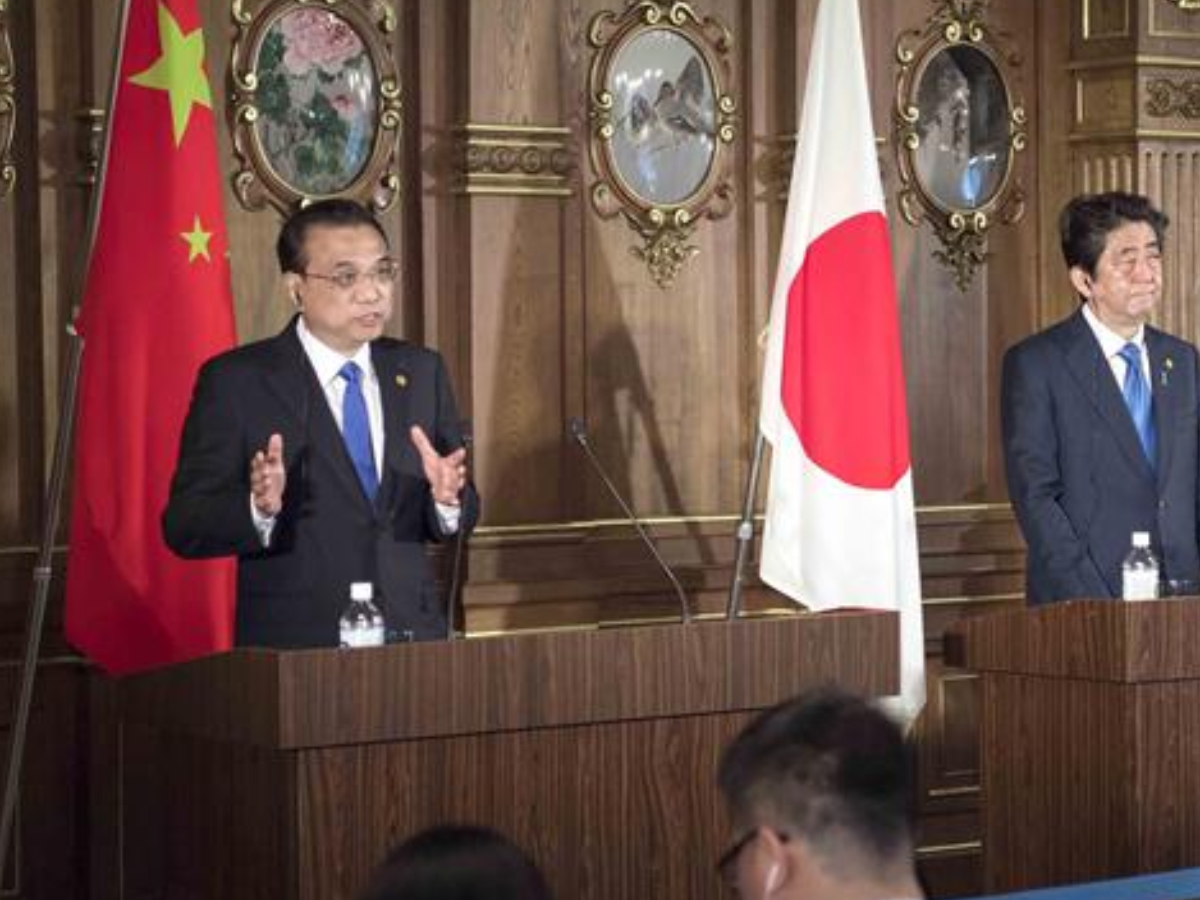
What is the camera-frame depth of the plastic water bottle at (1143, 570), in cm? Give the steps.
Opposite edges: (1141, 530), (1141, 601)
True size across the view ≈ 13.7 cm
Size in the image = 601 - 530 = 71 px
Focal length ≈ 2960 px
Depth = focal length × true size / size in the image = 2960 × 13.7 / 71 = 571.2 cm
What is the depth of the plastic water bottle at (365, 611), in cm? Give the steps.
Opposite edges: (362, 581), (362, 648)
True size across the view ≈ 10.6 cm
Size in the image = 648 - 581 = 67 px
Depth = focal length × true size / size in the image = 2960 × 10.6 / 67 = 468.3 cm
